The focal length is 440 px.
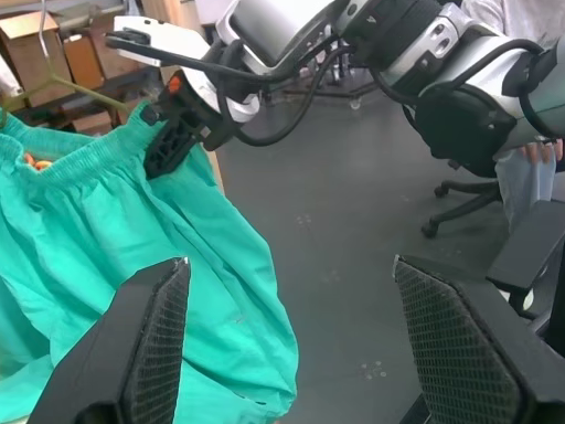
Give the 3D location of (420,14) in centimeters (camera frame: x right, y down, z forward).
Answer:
(9.3, -13.2, 30.2)

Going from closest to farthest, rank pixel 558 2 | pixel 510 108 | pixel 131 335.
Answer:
pixel 131 335 → pixel 510 108 → pixel 558 2

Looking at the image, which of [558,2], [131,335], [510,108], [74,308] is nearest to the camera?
[131,335]

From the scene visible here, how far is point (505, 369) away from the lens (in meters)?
0.064

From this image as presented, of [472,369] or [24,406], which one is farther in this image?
[24,406]

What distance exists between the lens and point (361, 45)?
0.314m

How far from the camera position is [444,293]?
0.272ft

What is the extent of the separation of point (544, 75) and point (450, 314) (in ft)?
0.875

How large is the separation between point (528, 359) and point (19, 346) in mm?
491

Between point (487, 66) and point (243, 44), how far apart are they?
166mm

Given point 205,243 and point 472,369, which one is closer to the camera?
point 472,369

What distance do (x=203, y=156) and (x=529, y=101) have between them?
240 mm

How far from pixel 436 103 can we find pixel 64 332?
1.163ft

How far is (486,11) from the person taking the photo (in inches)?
42.95

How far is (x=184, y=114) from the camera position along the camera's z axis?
1.078 ft

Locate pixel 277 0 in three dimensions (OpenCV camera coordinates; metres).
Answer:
(-0.003, -0.130, 0.272)

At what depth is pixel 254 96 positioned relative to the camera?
0.319 m

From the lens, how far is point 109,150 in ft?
1.217

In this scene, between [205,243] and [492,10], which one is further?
[492,10]

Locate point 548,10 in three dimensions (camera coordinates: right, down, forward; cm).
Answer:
(63.6, -48.2, 108.7)

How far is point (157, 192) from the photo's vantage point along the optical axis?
0.376 meters

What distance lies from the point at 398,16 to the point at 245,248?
219mm

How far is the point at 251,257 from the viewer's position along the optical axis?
394mm
